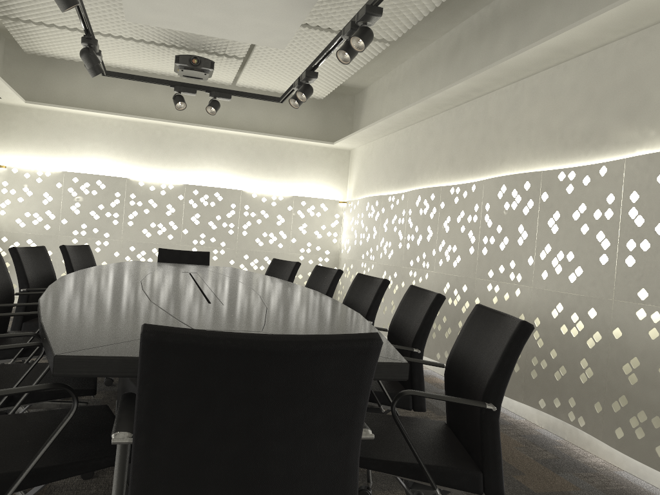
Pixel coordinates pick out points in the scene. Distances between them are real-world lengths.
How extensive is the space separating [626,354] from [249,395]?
214 centimetres

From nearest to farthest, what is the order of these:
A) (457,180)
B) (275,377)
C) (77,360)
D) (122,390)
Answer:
(275,377) → (77,360) → (122,390) → (457,180)

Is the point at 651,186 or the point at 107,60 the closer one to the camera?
the point at 651,186

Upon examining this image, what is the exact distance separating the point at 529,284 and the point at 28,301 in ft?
8.86

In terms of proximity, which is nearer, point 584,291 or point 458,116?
point 584,291

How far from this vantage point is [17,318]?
2.94 m

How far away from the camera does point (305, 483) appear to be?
1028mm

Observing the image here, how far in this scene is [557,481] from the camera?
7.81 ft

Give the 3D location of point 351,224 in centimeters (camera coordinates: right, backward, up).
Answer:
(24, -630, 25)

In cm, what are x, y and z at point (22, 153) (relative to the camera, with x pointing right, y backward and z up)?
(-310, -577, 95)

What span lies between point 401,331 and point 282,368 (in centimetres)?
150

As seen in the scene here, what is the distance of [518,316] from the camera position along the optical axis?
3298mm

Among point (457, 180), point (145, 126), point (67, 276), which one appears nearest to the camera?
point (67, 276)

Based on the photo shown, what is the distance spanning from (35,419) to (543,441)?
2.38m

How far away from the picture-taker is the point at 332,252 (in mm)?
6598

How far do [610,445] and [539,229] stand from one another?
3.80 ft

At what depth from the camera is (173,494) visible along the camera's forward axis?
3.17 ft

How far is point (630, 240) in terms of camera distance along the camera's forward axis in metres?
2.56

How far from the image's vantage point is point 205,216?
6168 millimetres

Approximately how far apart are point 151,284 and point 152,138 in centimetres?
394

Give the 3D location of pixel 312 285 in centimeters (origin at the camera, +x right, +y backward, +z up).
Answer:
(-12, -377, -25)

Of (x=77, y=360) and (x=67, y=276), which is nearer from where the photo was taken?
(x=77, y=360)

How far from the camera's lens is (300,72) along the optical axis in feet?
17.8
